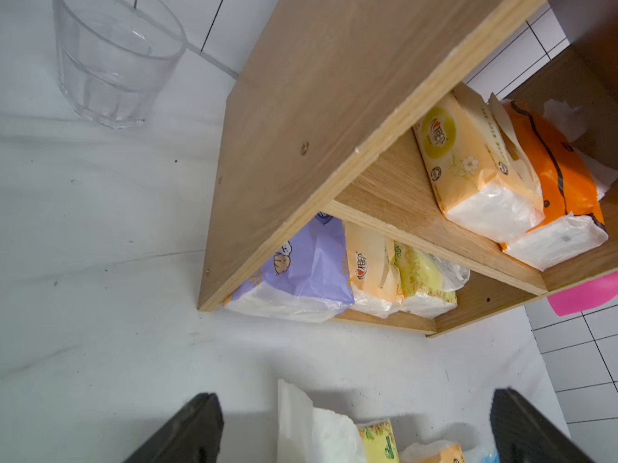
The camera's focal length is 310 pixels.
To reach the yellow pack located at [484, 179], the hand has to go right.
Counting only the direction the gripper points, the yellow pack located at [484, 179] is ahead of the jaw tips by 15.3 cm.
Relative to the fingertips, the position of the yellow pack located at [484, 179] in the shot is higher.
